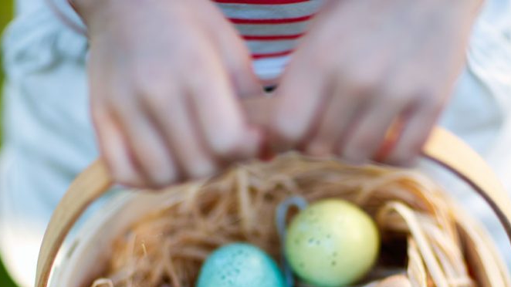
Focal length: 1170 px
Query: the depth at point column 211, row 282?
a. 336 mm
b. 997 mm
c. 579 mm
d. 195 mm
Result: c. 579 mm
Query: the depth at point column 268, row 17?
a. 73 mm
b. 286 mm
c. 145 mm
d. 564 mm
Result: d. 564 mm
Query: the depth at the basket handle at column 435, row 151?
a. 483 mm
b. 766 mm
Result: a. 483 mm
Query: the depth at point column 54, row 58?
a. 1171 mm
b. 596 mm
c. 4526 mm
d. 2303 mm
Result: b. 596 mm
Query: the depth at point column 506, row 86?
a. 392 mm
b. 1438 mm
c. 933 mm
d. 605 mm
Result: d. 605 mm
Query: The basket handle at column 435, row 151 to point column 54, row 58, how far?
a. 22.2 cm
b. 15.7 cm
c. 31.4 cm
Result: a. 22.2 cm
